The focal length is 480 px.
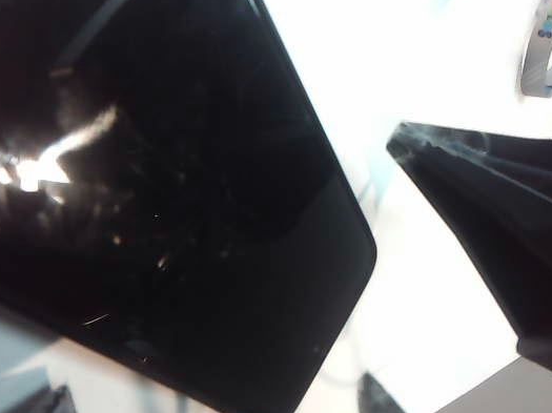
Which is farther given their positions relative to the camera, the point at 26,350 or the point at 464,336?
the point at 464,336

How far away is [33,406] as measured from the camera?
0.101 meters

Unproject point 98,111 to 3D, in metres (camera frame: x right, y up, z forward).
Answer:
(-0.031, 0.017, 0.083)

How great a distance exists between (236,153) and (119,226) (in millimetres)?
33

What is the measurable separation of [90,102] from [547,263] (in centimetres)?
12.7

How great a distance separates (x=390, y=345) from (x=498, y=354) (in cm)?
43.8

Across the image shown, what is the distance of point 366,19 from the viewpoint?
0.516ft

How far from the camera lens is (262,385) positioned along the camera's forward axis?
0.500 ft

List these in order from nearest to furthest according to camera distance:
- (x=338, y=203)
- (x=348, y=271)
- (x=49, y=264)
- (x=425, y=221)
(x=49, y=264)
(x=338, y=203)
(x=348, y=271)
(x=425, y=221)

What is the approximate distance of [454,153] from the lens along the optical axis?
0.146 m

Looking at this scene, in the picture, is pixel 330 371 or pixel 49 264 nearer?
pixel 49 264

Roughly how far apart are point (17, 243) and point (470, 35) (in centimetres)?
22.7

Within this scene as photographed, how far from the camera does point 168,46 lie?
90 millimetres

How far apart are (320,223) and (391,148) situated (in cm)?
3.5

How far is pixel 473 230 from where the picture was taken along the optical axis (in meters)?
0.158

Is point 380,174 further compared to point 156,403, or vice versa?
point 380,174

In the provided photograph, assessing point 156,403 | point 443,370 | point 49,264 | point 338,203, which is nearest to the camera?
point 49,264

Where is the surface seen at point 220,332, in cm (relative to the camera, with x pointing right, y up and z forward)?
(-1.5, -3.4, 12.7)

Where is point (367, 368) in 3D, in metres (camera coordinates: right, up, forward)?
(0.051, -0.091, 0.269)

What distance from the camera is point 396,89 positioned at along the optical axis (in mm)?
191

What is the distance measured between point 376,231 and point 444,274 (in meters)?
0.139

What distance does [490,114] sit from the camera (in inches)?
11.93

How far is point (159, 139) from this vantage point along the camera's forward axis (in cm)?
9.4
